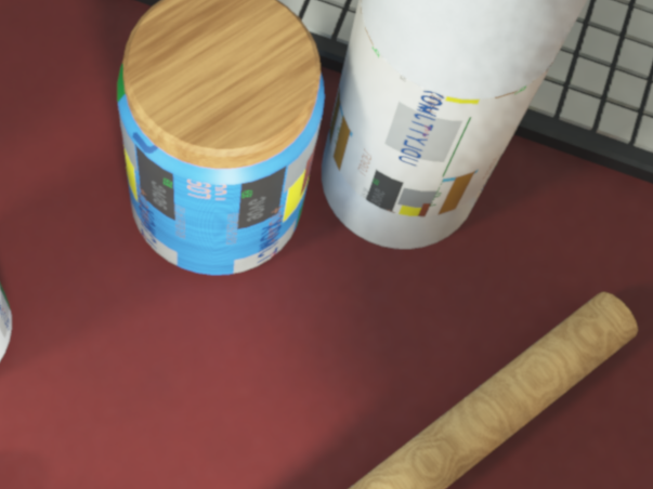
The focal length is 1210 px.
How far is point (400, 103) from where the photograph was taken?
1.466 ft

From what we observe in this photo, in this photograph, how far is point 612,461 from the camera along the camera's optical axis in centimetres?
54.3

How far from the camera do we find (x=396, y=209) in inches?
20.74

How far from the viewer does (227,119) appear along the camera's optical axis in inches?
17.42

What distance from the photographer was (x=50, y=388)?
0.528 metres

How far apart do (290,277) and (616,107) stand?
179mm

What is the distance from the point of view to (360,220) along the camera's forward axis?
0.554m

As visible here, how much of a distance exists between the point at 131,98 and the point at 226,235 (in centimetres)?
8.4

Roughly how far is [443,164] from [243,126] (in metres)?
0.087

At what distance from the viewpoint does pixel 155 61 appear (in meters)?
0.448

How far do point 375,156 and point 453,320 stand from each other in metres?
0.104

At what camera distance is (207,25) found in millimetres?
456

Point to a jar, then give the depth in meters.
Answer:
[219, 124], 0.441 meters

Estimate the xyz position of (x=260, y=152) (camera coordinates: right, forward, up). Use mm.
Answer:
(-24, 443, 34)

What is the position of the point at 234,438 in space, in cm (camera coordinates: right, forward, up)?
(-4.0, 52.9, -8.5)
